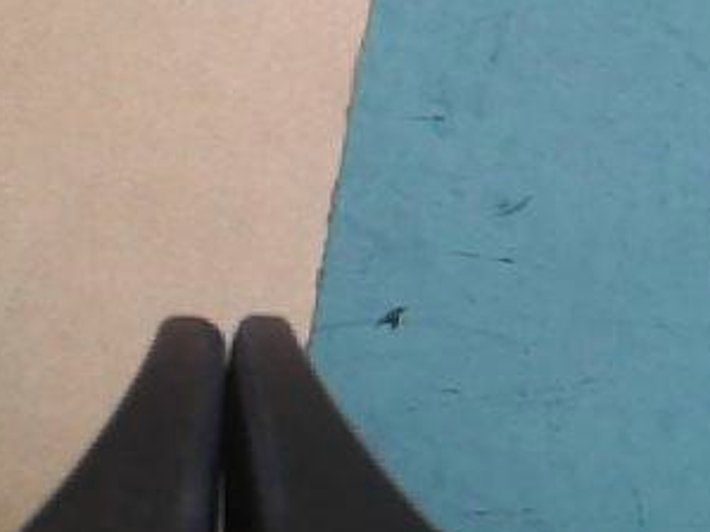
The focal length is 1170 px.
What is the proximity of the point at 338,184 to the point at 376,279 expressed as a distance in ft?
0.066

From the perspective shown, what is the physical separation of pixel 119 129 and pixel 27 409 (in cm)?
5.7

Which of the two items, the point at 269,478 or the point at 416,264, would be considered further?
the point at 416,264

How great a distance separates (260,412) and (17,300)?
0.448ft

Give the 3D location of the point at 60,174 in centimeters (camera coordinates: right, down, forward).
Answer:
(-5.8, -1.8, 22.9)

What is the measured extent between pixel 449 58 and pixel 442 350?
0.060 metres

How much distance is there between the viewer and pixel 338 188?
236 millimetres

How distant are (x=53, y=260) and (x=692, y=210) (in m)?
0.126

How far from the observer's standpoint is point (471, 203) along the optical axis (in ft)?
0.780

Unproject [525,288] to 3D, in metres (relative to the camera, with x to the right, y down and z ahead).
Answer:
(0.033, 0.004, 0.236)

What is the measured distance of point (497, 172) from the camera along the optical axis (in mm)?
240

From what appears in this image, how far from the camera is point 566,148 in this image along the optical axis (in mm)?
242

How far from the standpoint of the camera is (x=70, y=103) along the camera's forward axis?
23.3cm

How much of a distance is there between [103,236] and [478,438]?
0.263 feet

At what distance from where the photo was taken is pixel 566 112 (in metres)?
0.244

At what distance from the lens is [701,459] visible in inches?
9.18

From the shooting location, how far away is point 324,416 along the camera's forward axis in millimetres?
100

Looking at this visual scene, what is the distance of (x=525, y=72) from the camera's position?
0.245 metres

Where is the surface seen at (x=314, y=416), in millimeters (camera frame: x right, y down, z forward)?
(-3, 12, 99)

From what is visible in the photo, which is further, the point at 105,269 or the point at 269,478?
the point at 105,269

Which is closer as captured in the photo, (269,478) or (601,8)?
(269,478)
